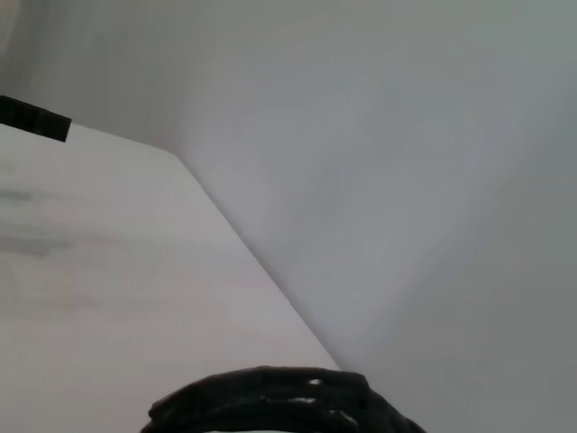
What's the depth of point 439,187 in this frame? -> 477 mm
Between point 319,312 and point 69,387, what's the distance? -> 275 mm
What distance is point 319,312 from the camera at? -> 559 mm
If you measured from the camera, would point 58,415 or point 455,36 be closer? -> point 58,415
